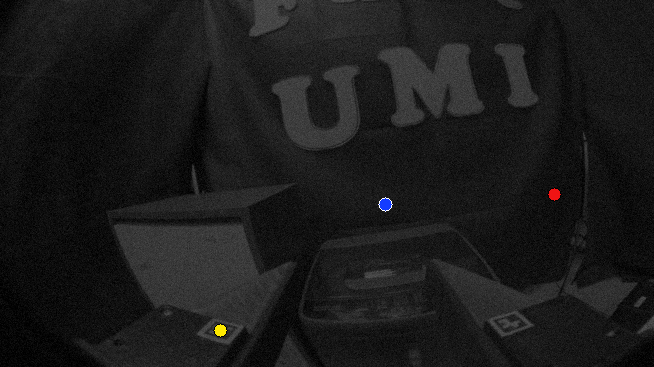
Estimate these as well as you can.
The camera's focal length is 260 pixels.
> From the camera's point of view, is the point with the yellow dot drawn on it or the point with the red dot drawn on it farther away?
The point with the red dot drawn on it
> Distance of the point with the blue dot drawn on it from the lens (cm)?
83.4 cm
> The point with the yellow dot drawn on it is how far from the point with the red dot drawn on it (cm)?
112.3 cm
